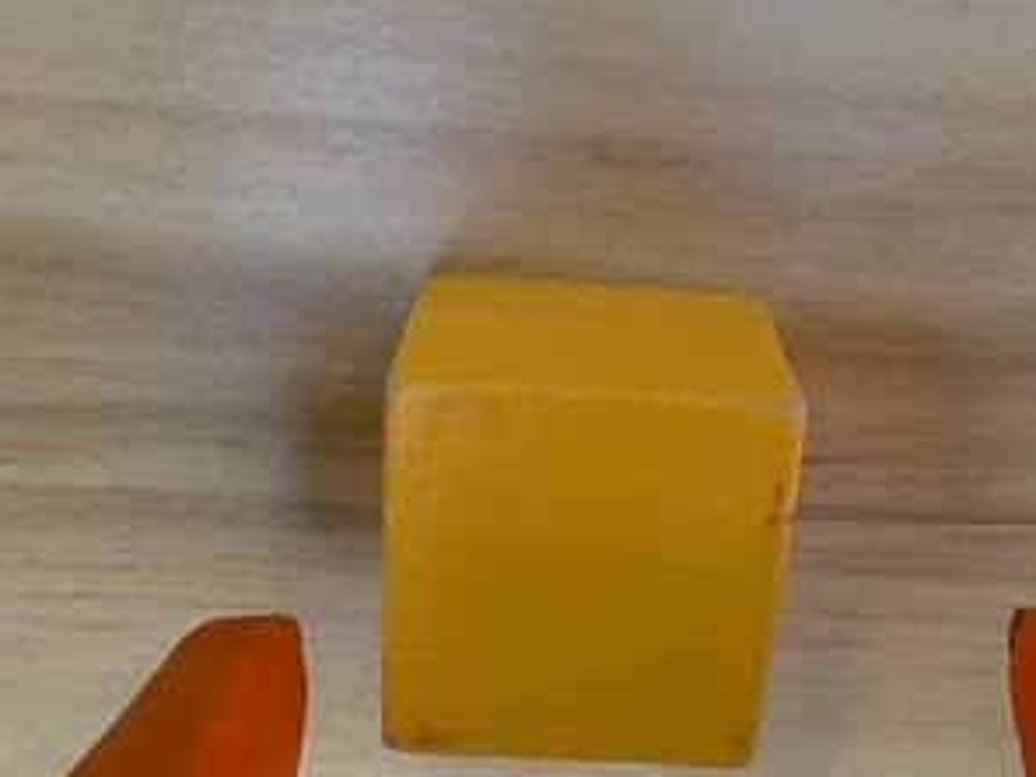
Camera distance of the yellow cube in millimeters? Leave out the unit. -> 124
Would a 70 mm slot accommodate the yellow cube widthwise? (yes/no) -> yes
